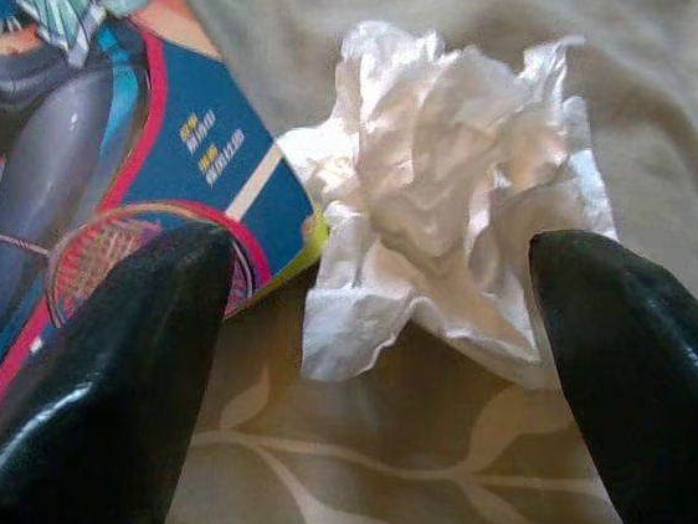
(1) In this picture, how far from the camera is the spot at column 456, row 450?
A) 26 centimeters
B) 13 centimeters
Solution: B)
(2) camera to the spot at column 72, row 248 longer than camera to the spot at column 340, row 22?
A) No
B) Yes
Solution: A)
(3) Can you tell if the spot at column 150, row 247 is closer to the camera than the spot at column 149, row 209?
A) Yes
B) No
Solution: A)
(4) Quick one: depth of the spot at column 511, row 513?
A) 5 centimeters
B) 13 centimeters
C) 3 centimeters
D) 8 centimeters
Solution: B)
